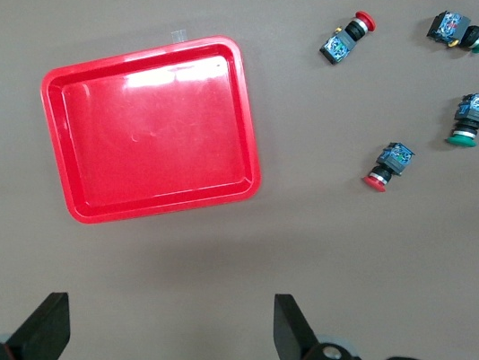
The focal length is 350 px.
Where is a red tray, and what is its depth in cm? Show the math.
Pixel: (151, 127)
Edges: (54, 149), (250, 114)
Size in the image = √((250 - 54)² + (149 - 114)²) = 199 px
True size ≈ 32.9 cm
Depth = focal length · true size / size in the image = 350 · 32.9 / 199 = 57.9 cm
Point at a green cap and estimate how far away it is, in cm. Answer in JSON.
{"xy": [457, 139], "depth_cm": 54.1}
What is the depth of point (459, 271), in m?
0.59
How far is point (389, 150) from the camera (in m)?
0.55
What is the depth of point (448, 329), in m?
0.60
